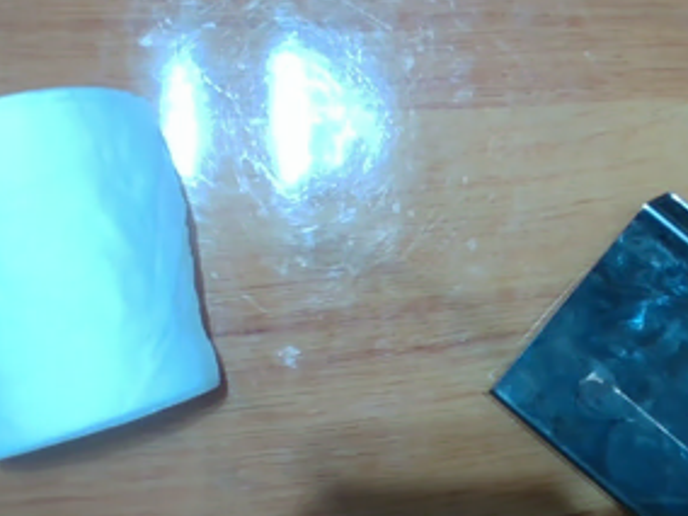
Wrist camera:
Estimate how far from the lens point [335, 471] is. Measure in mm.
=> 426 mm
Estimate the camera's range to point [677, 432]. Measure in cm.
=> 42.2 cm
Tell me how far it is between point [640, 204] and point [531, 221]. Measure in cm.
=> 4.3 cm
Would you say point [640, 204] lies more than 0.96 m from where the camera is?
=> no
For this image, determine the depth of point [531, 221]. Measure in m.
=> 0.431 m
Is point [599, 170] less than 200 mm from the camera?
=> no
